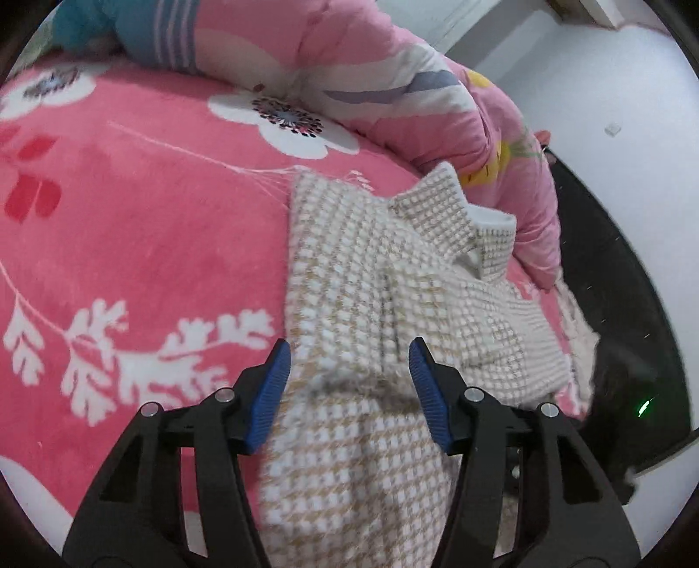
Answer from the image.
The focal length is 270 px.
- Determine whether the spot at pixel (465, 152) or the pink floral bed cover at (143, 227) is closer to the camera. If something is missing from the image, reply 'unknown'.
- the pink floral bed cover at (143, 227)
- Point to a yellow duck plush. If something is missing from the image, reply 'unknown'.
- unknown
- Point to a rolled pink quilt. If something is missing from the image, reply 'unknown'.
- (392, 83)
